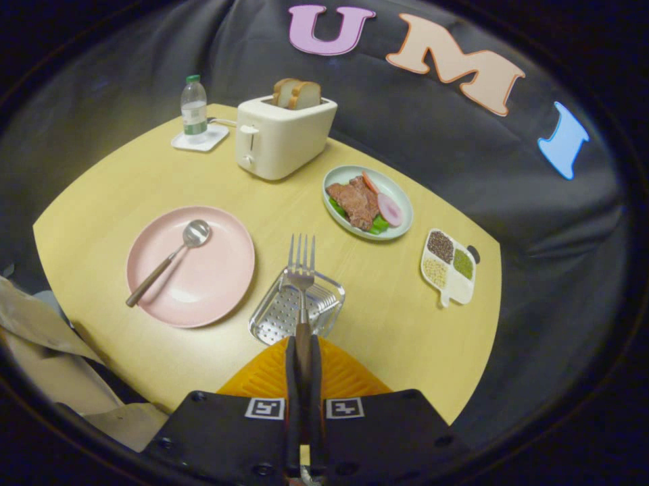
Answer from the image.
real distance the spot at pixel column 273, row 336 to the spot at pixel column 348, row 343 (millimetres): 118
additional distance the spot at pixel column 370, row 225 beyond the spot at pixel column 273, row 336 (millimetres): 105
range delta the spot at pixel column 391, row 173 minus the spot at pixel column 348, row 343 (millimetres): 256
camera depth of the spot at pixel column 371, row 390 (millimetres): 74
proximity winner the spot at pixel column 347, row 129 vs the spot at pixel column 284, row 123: spot at pixel column 284, row 123
